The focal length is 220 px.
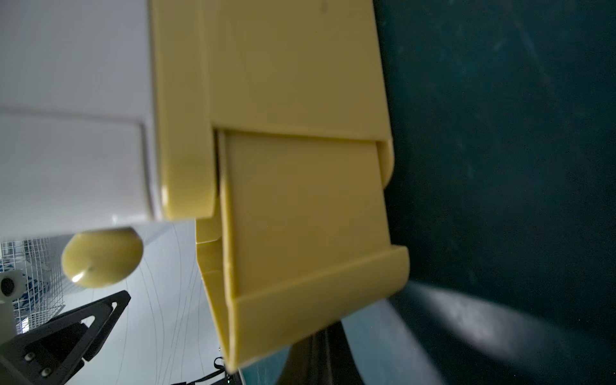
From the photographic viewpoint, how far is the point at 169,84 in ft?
0.150

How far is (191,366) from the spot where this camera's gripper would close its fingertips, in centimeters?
81.9

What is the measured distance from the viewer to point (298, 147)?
2.37 inches

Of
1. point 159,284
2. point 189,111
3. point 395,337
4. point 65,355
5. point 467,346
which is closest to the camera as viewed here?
point 189,111

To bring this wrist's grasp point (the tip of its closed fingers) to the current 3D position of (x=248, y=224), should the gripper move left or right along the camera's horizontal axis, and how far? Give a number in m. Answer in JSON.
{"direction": "left", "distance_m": 0.020}

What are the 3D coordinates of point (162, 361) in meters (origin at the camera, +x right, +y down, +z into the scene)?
(-0.432, 0.468, 0.632)

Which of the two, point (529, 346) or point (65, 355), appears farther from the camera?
point (65, 355)

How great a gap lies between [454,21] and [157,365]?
0.911m

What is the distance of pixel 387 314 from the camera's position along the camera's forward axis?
0.092 meters

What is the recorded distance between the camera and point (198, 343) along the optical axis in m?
0.668

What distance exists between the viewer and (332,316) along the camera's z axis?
0.212 ft

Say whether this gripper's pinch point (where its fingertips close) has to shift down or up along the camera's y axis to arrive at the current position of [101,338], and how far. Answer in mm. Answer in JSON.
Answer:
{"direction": "down", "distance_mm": 112}

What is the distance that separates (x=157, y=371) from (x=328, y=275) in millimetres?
868

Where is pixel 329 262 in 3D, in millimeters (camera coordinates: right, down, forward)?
(6, 20, 64)

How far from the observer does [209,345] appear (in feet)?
2.242

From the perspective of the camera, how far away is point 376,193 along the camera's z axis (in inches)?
2.93

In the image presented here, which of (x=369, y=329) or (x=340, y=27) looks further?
(x=369, y=329)

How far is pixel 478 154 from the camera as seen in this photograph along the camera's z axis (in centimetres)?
6.2

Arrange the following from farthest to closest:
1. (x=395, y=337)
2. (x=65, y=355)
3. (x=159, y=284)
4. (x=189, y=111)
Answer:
(x=159, y=284) → (x=65, y=355) → (x=395, y=337) → (x=189, y=111)

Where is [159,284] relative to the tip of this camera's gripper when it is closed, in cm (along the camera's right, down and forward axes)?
(-42.8, 19.6, 51.5)

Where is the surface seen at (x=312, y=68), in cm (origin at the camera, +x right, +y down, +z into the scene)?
(0.1, -3.3, 6.3)

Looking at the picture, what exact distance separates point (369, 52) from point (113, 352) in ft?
2.890

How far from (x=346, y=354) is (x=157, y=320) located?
773 millimetres

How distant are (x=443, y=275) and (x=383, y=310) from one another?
0.034 metres

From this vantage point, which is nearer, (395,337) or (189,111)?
(189,111)

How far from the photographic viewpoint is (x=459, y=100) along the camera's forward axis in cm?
6.6
